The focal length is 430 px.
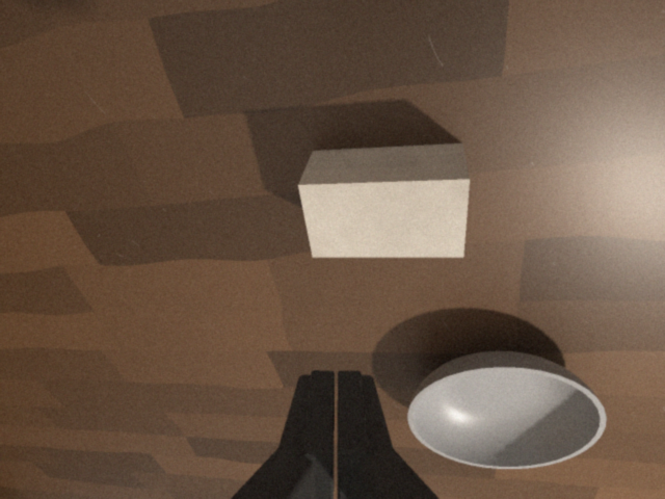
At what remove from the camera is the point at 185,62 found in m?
0.178

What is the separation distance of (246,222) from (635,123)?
0.177 meters

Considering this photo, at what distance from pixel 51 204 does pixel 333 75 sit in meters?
0.177

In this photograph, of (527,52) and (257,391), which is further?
(257,391)

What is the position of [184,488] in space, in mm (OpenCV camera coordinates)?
(-164, 265, 474)

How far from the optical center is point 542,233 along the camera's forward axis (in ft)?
0.663

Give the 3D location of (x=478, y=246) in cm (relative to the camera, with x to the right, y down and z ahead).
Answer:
(7.3, -0.1, 21.3)

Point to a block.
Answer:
(387,202)

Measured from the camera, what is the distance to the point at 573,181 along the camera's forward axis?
18.4 centimetres

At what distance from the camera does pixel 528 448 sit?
11.10 inches

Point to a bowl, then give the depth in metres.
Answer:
[505,411], 0.287 metres

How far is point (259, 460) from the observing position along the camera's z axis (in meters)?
0.401

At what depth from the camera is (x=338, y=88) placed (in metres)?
0.175

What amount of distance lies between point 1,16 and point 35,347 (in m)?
0.256

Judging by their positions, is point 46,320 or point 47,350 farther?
point 47,350

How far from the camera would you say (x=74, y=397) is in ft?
1.246

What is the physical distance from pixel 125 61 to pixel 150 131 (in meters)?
0.031

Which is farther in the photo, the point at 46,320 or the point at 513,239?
the point at 46,320

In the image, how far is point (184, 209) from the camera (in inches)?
8.92
